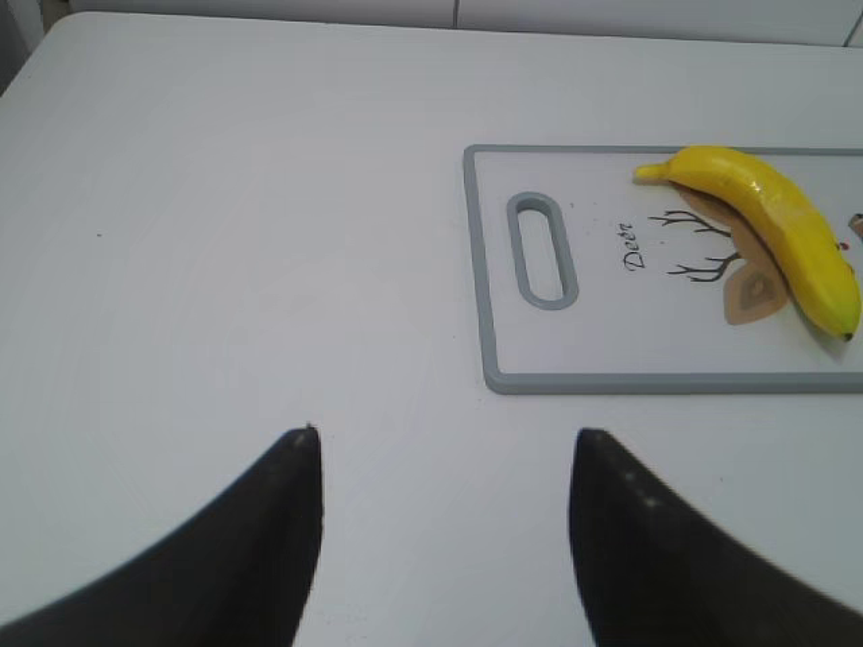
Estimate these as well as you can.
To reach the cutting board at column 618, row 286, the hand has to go right.
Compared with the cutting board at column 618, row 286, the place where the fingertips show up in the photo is lower.
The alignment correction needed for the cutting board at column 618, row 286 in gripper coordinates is 11.8 centimetres to the right and 7.2 centimetres down.
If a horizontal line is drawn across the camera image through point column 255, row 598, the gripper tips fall above it.
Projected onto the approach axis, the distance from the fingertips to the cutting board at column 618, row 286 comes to 31.8 centimetres.
